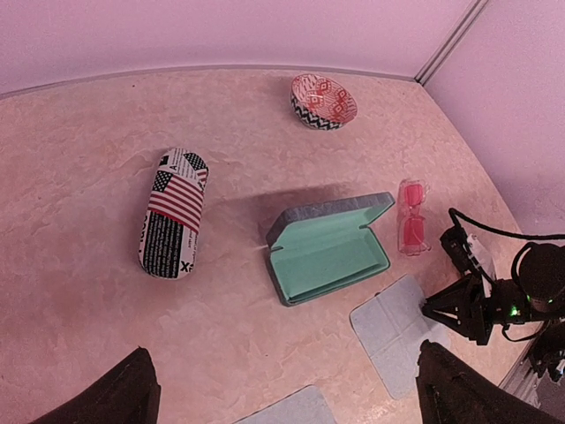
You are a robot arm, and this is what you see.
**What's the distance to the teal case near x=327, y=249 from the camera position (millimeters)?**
397 millimeters

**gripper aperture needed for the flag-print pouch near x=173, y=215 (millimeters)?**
58 millimeters

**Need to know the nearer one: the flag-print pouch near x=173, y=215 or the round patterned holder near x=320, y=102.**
The flag-print pouch

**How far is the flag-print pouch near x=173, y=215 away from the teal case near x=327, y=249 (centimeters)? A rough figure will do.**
20 centimeters

